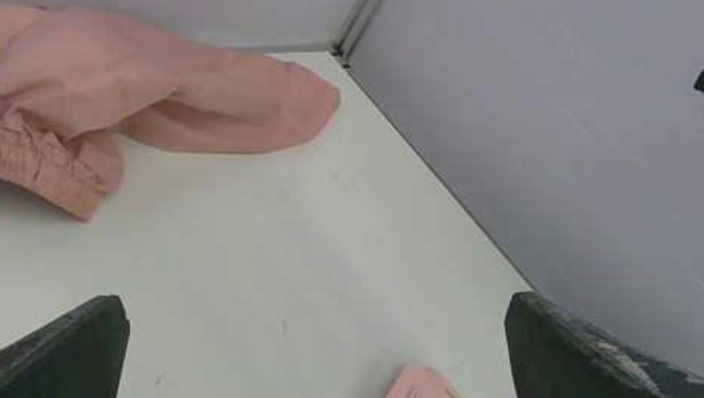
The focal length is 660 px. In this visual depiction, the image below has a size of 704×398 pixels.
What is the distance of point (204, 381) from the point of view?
0.55 m

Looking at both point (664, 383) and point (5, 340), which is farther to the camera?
point (5, 340)

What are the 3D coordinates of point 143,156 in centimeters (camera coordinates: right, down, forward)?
(-22.0, -4.4, 68.7)

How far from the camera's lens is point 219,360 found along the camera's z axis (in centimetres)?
56.6

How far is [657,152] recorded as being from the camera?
805 millimetres

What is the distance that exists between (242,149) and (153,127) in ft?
0.36

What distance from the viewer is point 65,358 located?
11.0cm

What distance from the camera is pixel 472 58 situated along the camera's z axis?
0.95m

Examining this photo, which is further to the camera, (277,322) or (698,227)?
(698,227)

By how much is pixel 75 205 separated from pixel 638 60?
64.7 centimetres

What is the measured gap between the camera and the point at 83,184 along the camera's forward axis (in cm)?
57.2

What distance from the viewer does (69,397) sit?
0.11 meters

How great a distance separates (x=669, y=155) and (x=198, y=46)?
57.9 cm

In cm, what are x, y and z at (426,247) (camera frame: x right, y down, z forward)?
(8.9, 5.9, 80.8)

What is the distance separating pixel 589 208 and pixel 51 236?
2.133 ft

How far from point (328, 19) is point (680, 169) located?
1.762 ft

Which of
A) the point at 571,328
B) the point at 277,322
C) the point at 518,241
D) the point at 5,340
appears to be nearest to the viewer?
the point at 571,328

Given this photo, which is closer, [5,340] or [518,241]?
[5,340]

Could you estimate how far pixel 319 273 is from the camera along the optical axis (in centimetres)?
69.3

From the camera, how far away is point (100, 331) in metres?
0.13

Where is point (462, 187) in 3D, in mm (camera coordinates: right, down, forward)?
(164, -16, 999)

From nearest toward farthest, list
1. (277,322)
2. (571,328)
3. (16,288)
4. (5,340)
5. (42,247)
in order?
(571,328)
(5,340)
(16,288)
(42,247)
(277,322)

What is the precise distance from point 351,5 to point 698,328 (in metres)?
0.66
